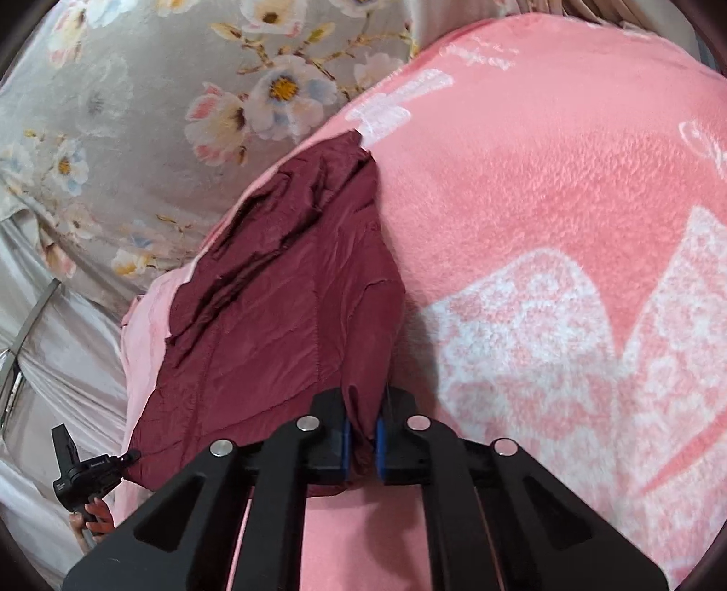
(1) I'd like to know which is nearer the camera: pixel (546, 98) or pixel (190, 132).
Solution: Pixel (546, 98) is closest.
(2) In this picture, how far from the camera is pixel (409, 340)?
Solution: I'd estimate 161mm.
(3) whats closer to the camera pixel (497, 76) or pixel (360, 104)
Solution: Pretty sure it's pixel (497, 76).
